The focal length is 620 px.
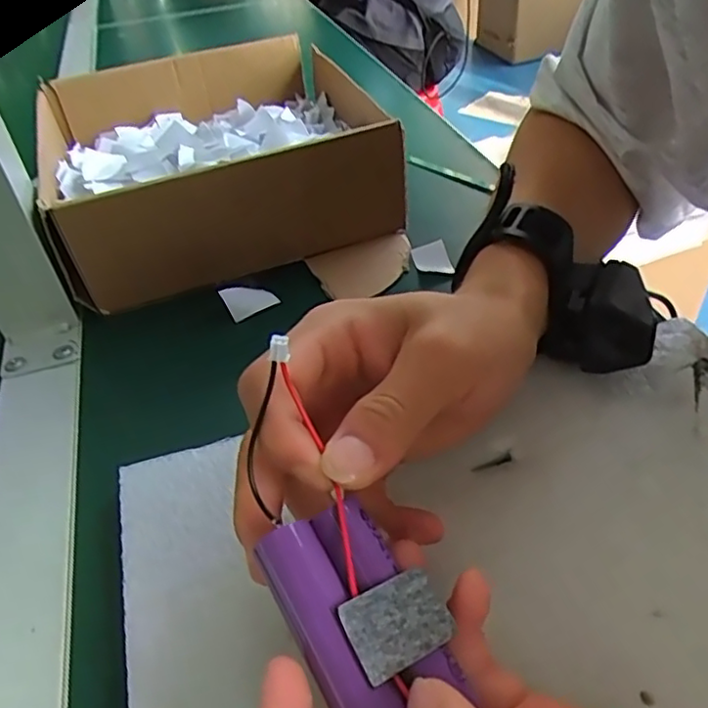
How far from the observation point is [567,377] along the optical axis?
0.284 meters

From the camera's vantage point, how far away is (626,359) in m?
0.261

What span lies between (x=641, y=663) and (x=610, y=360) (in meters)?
0.119

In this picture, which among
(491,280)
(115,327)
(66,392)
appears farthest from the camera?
(115,327)

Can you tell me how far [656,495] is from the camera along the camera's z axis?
239mm

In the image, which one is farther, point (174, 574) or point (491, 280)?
point (491, 280)

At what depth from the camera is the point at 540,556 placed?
0.224 meters

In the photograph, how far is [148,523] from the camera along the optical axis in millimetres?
242

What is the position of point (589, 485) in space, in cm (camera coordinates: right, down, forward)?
(9.3, 5.2, 24.6)

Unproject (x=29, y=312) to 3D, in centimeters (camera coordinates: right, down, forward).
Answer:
(-17.7, -2.3, 34.0)

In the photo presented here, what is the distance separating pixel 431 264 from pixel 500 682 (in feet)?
0.814

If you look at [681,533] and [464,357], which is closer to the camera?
[464,357]

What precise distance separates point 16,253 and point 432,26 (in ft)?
4.003

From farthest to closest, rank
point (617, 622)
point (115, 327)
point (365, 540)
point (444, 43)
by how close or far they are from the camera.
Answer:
point (444, 43), point (115, 327), point (617, 622), point (365, 540)

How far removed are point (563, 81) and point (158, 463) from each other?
0.927 ft

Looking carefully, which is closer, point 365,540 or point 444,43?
point 365,540

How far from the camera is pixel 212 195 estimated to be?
0.328 m

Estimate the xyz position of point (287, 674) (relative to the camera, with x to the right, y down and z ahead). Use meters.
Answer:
(-0.017, 0.081, 0.156)

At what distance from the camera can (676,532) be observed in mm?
226

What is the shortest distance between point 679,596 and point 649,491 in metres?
0.042

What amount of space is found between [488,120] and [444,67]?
4.381ft

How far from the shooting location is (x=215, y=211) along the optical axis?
1.095 feet

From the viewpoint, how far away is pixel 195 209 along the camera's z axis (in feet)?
1.081
